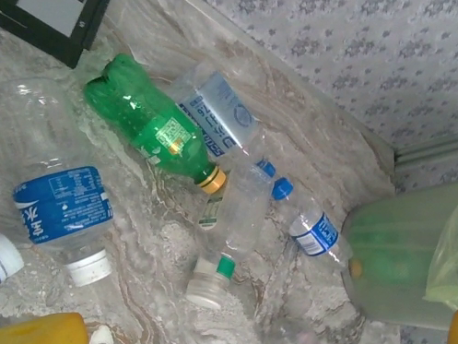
For the green bottle at <150, 126> to get to the blue-labelled bottle at <63, 209>, it must be dragged across the image to the left.
The way the blue-labelled bottle at <63, 209> must go, vertically in the frame, to land at the green bottle at <150, 126> is up.
